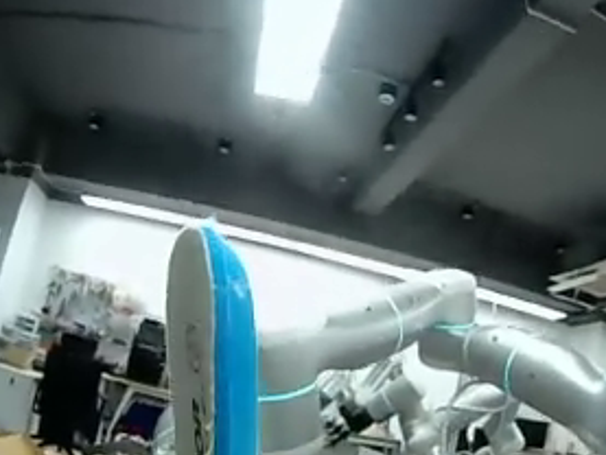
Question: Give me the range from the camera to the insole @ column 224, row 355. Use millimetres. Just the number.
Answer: 94

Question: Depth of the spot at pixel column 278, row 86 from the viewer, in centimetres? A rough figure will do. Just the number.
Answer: 226

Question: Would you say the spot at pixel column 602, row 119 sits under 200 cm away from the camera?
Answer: No

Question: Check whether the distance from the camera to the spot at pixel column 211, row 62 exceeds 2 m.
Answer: Yes

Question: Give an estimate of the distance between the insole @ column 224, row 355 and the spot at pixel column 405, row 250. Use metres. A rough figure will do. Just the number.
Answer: 4.90

